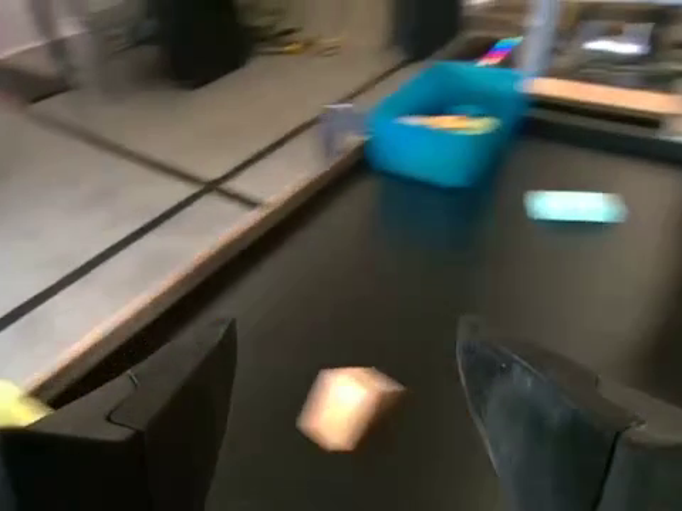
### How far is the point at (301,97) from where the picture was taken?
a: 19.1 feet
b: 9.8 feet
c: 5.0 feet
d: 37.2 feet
b

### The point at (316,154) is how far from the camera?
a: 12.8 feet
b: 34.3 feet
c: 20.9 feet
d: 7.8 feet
d

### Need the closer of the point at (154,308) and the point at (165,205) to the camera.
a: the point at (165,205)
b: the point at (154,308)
b

